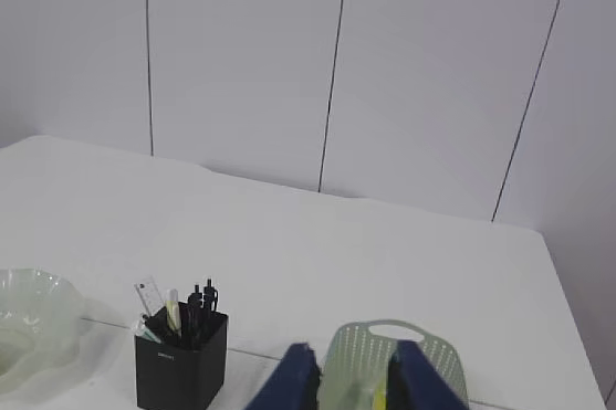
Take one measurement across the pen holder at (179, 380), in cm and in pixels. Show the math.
Physical size: about 9.7 cm
Edge pixels: (136, 367), (225, 367)
Size in pixels = 225 - 136 = 89 px
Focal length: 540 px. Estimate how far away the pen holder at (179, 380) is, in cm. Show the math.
Distance = focal length * physical size / size in pixels = 540 * 9.7 / 89 = 58.9 cm
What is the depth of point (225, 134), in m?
1.214
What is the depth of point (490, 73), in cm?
105.9
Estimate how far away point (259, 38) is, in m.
1.102
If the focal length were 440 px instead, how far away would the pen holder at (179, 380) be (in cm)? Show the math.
Distance = focal length * physical size / size in pixels = 440 * 9.7 / 89 = 48.0 cm
